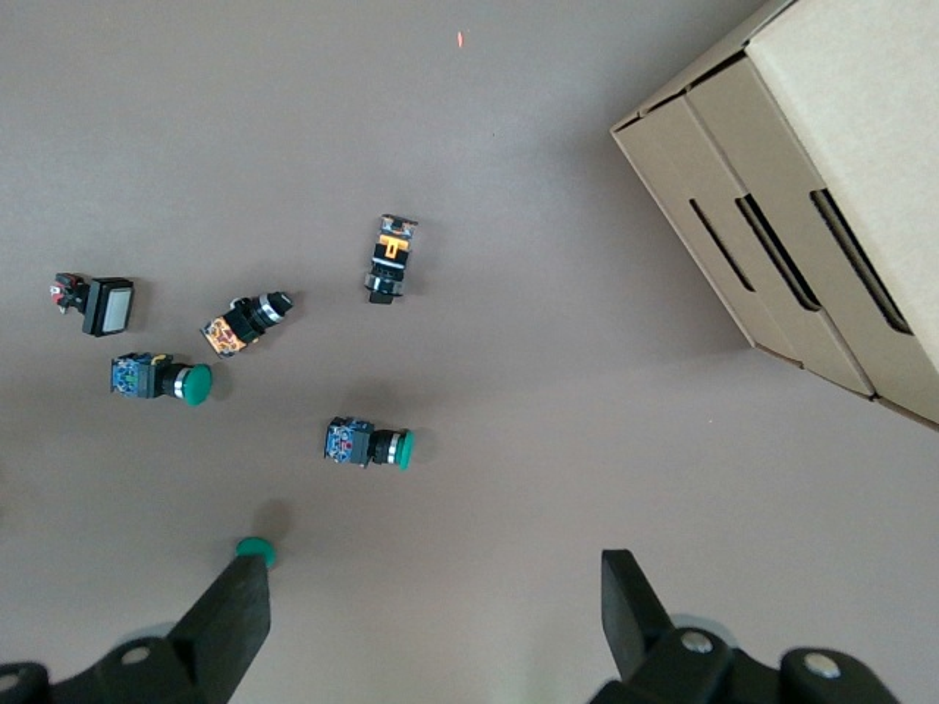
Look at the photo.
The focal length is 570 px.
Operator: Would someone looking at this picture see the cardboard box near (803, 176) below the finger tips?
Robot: no
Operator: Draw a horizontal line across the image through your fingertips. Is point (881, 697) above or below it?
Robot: below
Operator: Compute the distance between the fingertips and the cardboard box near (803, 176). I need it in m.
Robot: 0.246 metres
